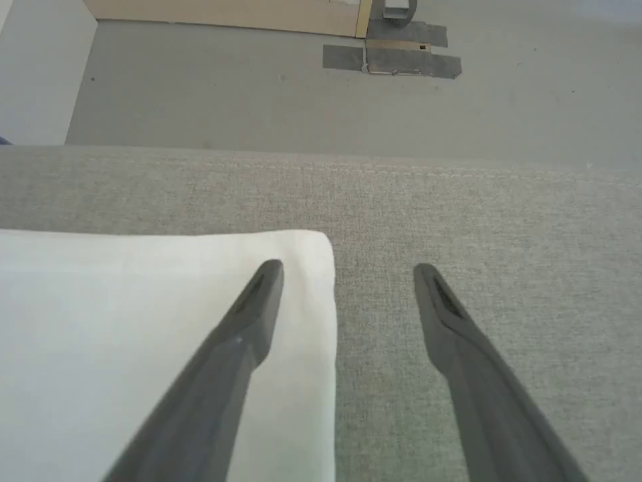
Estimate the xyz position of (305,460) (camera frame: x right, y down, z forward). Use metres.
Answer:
(-0.005, 0.076, 0.114)

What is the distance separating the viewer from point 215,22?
588 mm

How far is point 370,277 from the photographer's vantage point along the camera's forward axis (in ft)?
0.455

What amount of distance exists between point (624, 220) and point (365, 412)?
0.165 meters

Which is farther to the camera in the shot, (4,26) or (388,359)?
(4,26)

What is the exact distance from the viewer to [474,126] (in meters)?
0.574

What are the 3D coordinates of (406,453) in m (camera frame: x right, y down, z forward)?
(0.031, 0.075, 0.115)

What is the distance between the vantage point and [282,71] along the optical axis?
1.937 ft

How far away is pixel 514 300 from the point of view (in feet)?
0.456

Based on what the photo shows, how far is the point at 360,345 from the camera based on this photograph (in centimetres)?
12.7

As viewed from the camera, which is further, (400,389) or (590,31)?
(590,31)

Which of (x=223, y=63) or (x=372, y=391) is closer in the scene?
(x=372, y=391)

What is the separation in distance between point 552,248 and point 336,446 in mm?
132

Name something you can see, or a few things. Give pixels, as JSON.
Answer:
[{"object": "white shirt", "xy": [75, 334]}]

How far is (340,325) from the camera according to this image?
130mm

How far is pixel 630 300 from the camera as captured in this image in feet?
0.468

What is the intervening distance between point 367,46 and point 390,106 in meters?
0.127

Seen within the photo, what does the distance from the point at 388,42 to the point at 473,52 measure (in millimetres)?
169
